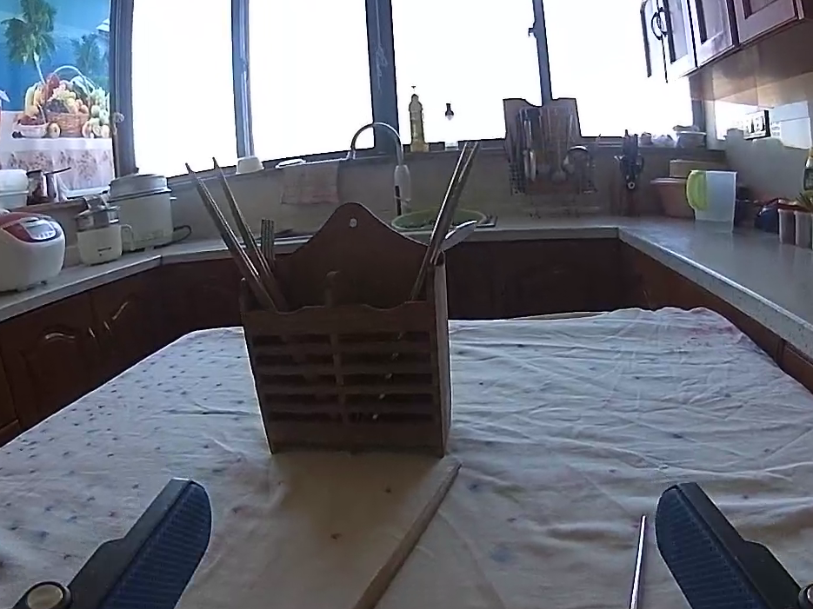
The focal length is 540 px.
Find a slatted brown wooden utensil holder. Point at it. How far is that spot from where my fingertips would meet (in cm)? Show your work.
Where the fingertips would meet: pixel (434, 476), depth ≈ 12.9 cm
Slatted brown wooden utensil holder: pixel (357, 374), depth ≈ 38.0 cm
Ahead = object depth − fingertip depth = 38.0 − 12.9 = 25.1 cm
Right of the fingertips ≈ -5.3 cm
Down from the fingertips ≈ -0.4 cm
Total distance = √(ahead² + right² + down²) = √(25.1² + (-5.3)² + (-0.4)²) = 25.7 cm
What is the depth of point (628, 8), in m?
1.77
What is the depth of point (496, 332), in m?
0.67
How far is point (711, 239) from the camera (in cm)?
106.4
